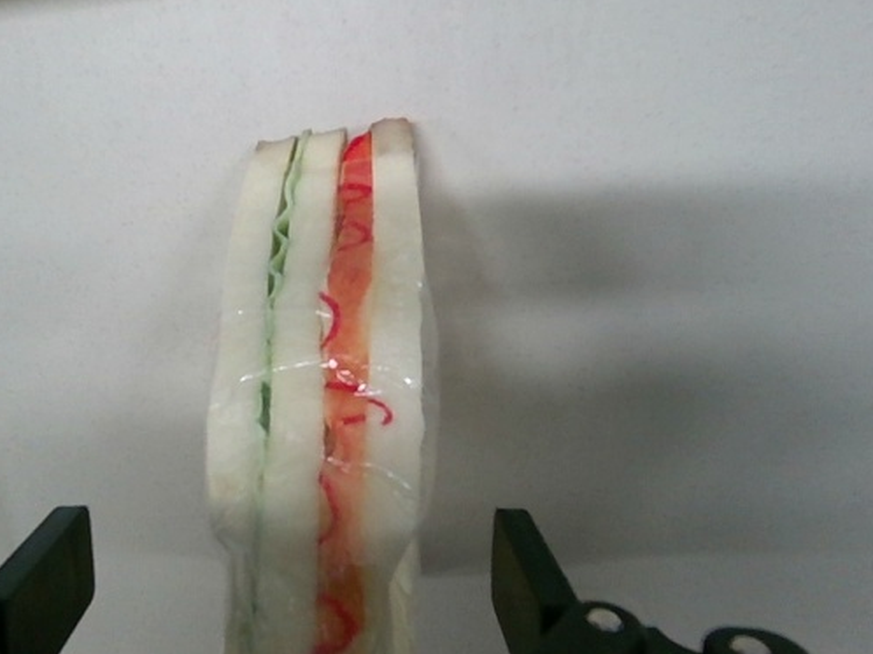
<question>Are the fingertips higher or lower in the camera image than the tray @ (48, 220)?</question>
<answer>Lower</answer>
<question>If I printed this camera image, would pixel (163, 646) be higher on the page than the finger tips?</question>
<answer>No</answer>
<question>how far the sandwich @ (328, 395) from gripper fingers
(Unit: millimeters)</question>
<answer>Roughly 39 mm</answer>
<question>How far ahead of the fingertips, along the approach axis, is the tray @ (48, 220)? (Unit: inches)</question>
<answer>Roughly 2.7 in</answer>
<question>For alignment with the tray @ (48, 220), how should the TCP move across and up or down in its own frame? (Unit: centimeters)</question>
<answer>Left 8.4 cm, up 6.8 cm</answer>
